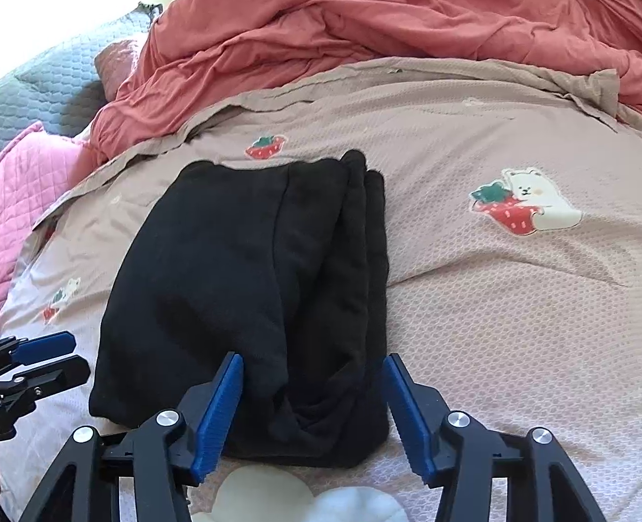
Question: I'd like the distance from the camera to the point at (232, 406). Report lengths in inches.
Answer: 3.7 in

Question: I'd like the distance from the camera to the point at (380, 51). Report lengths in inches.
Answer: 16.9 in

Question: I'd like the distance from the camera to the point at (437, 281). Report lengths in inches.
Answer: 7.3 in

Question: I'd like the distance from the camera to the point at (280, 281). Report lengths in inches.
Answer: 6.4 in

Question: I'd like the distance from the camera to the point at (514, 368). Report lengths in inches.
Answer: 5.3 in

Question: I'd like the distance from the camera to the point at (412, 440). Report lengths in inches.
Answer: 2.8 in

